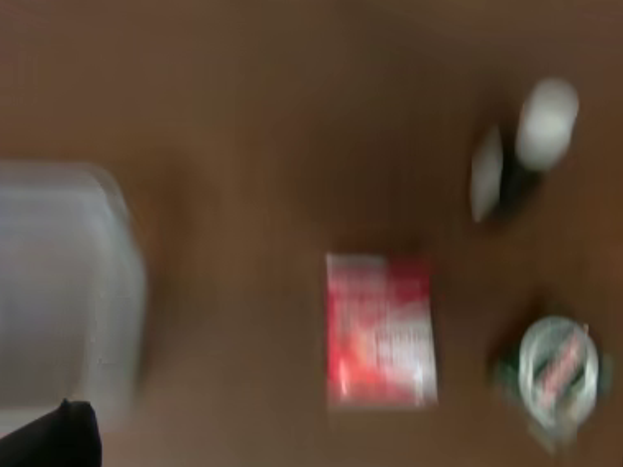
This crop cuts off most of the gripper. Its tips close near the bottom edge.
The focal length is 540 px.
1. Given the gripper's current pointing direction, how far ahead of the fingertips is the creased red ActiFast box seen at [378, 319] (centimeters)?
About 22.1 centimeters
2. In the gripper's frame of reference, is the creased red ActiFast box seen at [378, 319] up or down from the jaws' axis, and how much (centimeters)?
Down 11.0 centimeters
